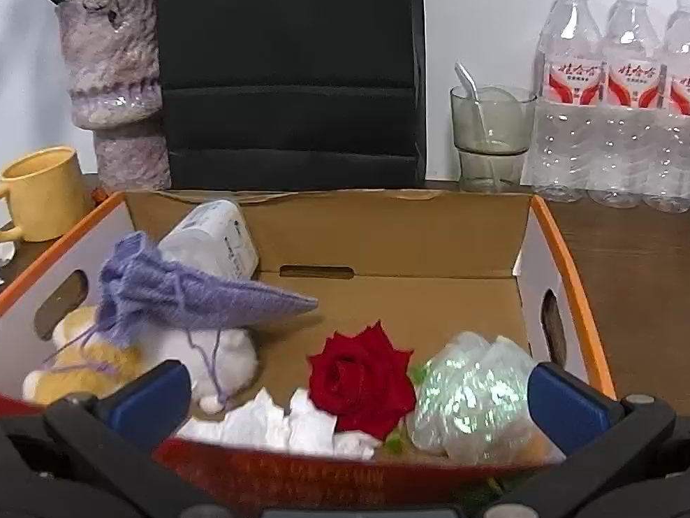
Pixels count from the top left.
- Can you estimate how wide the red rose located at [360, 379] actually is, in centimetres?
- 5.5 centimetres
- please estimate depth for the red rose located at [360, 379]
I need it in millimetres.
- 245 millimetres
